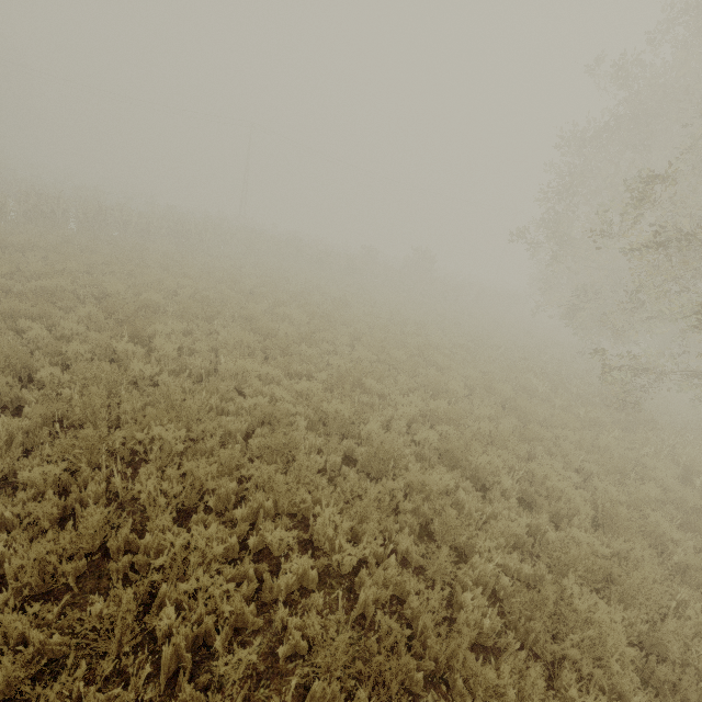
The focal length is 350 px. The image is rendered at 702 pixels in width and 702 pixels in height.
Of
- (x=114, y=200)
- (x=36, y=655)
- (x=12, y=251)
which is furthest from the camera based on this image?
(x=114, y=200)

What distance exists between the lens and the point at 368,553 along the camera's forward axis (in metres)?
4.16

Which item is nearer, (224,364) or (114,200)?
(224,364)

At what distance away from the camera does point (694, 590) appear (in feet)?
17.2

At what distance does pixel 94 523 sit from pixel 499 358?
1442cm

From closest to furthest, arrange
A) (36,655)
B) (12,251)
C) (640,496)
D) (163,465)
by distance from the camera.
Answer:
(36,655) → (163,465) → (640,496) → (12,251)

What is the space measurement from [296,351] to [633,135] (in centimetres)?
1655

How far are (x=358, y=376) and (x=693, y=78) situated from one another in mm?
20637

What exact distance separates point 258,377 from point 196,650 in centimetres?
529

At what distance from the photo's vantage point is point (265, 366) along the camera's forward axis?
785 centimetres

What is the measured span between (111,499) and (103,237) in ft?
59.1

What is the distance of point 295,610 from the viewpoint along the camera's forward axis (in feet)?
12.3

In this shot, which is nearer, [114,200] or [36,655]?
[36,655]

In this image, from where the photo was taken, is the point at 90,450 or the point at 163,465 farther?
the point at 163,465

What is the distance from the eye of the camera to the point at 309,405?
7.05 metres

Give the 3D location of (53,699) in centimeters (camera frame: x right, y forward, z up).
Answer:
(-206, 243, -241)

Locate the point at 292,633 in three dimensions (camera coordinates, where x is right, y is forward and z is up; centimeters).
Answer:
(-57, 340, -273)

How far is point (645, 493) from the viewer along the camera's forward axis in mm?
6531

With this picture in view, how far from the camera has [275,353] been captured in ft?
30.8

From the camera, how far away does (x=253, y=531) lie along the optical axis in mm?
4391

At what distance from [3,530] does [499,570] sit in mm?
5855

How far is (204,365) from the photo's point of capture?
777cm

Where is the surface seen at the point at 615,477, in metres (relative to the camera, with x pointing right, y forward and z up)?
(5.59, 7.41, -2.67)
